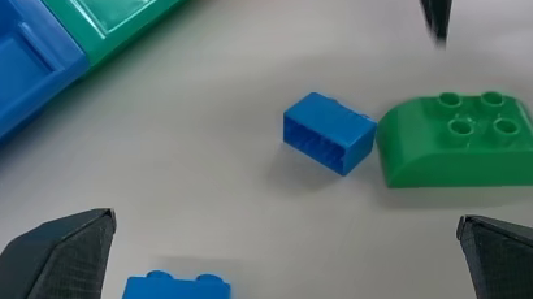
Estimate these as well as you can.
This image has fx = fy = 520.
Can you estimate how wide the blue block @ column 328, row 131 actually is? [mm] 24 millimeters
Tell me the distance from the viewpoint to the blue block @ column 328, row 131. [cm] 20 centimeters
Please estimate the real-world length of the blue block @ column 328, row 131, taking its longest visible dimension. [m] 0.04 meters
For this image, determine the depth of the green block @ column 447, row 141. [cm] 18 centimeters
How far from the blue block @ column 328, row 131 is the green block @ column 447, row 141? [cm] 4 centimeters
